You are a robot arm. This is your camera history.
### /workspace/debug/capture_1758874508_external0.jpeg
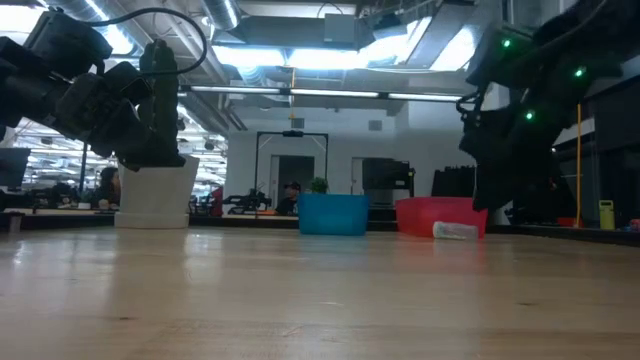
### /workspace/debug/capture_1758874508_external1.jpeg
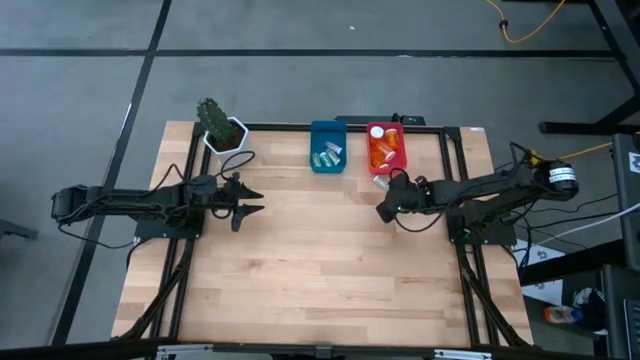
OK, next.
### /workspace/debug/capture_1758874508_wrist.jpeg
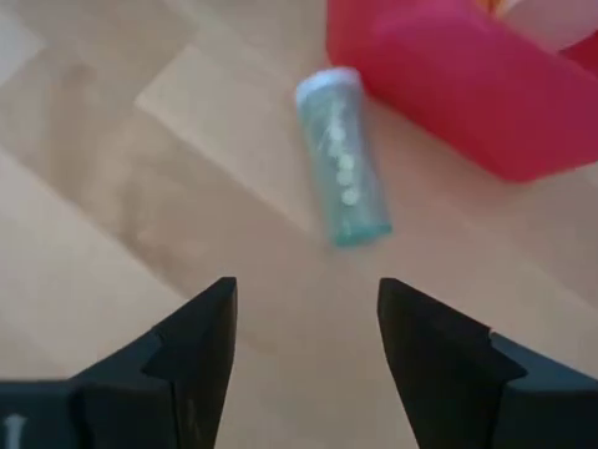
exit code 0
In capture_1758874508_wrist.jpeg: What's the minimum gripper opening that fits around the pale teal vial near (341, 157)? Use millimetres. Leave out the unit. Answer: 23
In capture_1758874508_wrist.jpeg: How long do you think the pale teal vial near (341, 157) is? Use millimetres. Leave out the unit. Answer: 68
